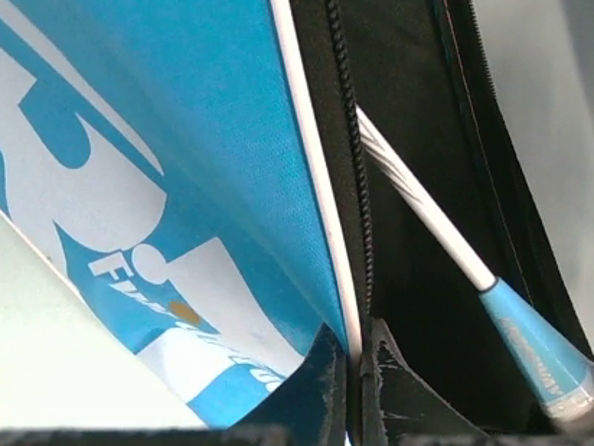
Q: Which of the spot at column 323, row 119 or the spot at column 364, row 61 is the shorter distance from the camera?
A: The spot at column 323, row 119
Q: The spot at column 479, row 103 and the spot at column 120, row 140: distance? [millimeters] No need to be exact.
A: 159 millimetres
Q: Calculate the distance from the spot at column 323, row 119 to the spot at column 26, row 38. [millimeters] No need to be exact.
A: 119 millimetres
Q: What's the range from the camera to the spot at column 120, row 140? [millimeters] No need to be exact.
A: 189 millimetres
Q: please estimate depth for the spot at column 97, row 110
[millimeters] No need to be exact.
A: 188 millimetres
